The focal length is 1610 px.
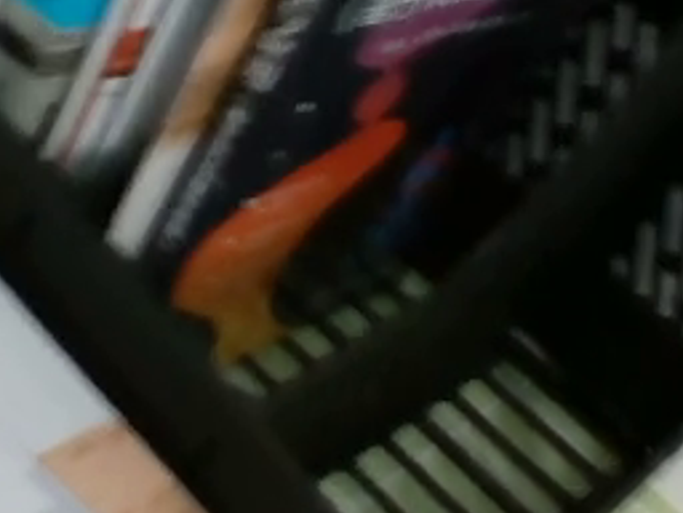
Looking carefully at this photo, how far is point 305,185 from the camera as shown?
51.9cm

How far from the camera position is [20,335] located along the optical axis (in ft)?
1.331

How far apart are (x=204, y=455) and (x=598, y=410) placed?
27.0 cm

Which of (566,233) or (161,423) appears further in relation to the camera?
(566,233)

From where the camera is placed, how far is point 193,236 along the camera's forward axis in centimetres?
48.5

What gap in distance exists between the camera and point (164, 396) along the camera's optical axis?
41.2 cm

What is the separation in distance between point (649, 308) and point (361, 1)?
8.54 inches

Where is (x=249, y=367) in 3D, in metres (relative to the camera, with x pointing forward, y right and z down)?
(0.574, -0.033, 0.040)

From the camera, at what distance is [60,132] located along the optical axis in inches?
18.30

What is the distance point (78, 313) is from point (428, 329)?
0.446ft

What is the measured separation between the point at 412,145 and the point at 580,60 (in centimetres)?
8.6

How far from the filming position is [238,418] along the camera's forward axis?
0.401 meters

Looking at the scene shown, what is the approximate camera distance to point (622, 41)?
0.598 m

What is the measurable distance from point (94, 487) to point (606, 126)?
22.8cm

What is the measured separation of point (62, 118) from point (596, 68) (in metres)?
0.228

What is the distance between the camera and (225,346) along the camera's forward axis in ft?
1.833

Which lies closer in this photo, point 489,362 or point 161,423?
point 161,423

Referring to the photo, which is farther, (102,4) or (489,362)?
(489,362)

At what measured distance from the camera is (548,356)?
65.2 cm

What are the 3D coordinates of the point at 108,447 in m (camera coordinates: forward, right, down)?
(0.394, -0.057, 0.047)

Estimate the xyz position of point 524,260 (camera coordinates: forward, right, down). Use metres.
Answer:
(0.563, 0.063, 0.001)
